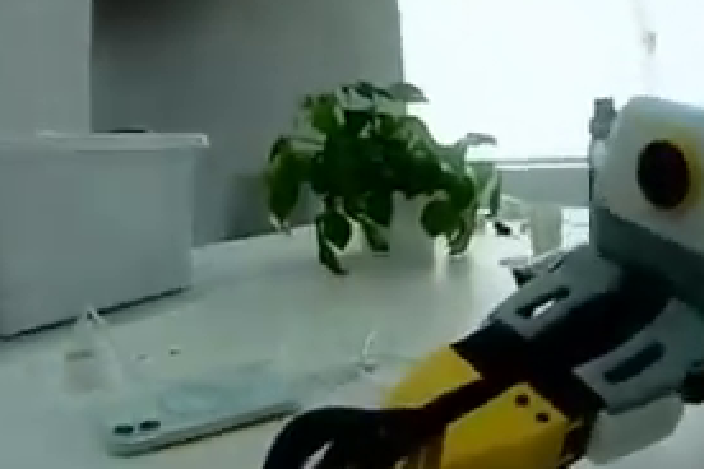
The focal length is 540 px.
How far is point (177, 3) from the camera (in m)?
3.571
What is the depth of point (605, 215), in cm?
18.4
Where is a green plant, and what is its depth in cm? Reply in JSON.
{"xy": [360, 151], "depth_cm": 89.7}
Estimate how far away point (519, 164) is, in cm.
231.7
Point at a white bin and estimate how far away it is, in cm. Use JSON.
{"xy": [70, 225], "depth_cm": 64.4}
